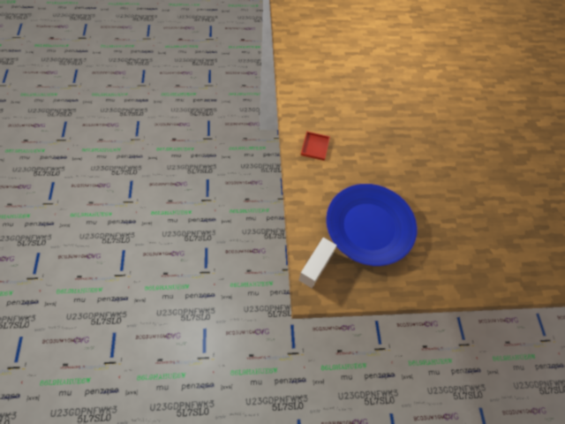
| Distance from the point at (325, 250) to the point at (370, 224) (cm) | 15.2 centimeters |
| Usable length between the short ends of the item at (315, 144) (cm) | 6.6 centimeters |
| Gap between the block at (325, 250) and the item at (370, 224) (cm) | 0.8 centimeters |
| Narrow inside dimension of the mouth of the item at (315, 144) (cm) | 5.7 centimeters |
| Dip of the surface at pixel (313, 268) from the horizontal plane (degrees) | 1° |
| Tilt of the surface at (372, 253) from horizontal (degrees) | 22° |
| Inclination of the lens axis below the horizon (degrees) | 62° |
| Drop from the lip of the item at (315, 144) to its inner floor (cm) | 0.8 centimeters |
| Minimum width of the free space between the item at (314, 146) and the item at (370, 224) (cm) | 10.2 centimeters |
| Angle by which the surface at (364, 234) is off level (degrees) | 0° |
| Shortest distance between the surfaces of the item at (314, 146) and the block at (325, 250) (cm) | 23.4 centimeters |
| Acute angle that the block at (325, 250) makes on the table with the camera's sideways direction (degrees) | 58° |
